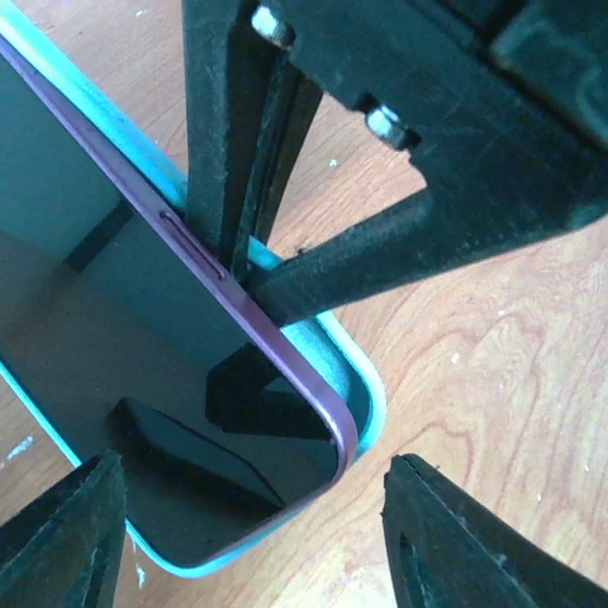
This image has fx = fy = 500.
What forward advance puts the fingertips level with the light blue case seen at [321, 338]? [centimetres]
1.6 centimeters
What forward advance puts the fingertips level with the phone seen at [132, 342]? [centimetres]
2.3 centimeters
Which way is the light blue case seen at [321, 338] from the fingertips, left or right, and how far? [centimetres]
1.3 centimeters right
Tell me the sideways offset of the phone seen at [132, 342] relative to the end effector. [centimetres]
2.7 centimeters left
